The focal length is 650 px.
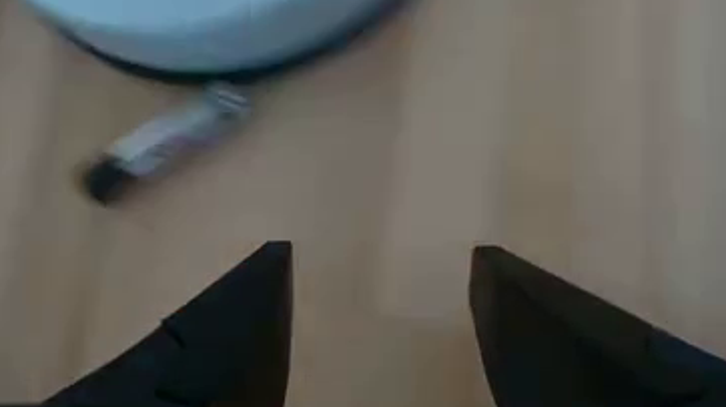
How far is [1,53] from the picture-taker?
165 mm

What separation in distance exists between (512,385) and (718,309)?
6.7cm

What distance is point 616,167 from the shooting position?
0.467ft

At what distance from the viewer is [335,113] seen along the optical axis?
0.497 feet

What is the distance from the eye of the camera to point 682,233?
0.456 ft

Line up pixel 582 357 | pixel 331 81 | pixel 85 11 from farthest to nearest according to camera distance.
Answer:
1. pixel 331 81
2. pixel 85 11
3. pixel 582 357

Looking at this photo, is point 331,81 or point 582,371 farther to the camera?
point 331,81

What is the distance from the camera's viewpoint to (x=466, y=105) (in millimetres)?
148

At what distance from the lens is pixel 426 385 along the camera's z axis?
0.140 m

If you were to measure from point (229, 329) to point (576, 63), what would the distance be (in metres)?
0.107

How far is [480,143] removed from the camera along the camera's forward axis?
0.146 m

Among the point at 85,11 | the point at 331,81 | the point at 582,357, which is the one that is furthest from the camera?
the point at 331,81

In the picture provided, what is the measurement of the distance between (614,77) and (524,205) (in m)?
0.035

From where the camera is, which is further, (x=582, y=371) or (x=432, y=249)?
(x=432, y=249)

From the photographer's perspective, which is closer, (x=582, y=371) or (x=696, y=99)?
(x=582, y=371)

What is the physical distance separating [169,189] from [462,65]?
0.075 m

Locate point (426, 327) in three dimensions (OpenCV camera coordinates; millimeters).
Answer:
(13, 26, 142)

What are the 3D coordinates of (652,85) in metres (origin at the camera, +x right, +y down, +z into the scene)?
(0.063, -0.026, 0.144)

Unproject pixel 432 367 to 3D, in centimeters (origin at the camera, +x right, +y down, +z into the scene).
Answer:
(1.4, 3.4, 14.1)

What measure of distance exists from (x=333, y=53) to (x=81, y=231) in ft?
0.246

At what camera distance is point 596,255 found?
0.460 feet

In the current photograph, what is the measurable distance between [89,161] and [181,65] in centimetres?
3.6

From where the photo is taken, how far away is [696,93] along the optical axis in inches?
5.62
